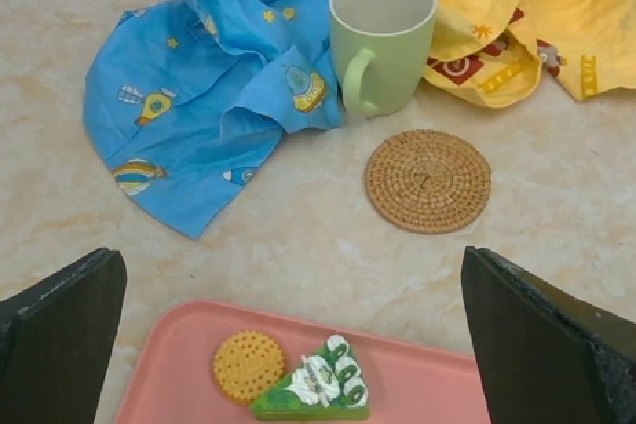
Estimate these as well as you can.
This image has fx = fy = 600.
Would the coaster located at <428, 172> have to move rightward in the picture to reach its centre?

no

Left or right: which direction should I push the coaster located at <428, 172> to widen its gap from the photo's centre line?

right

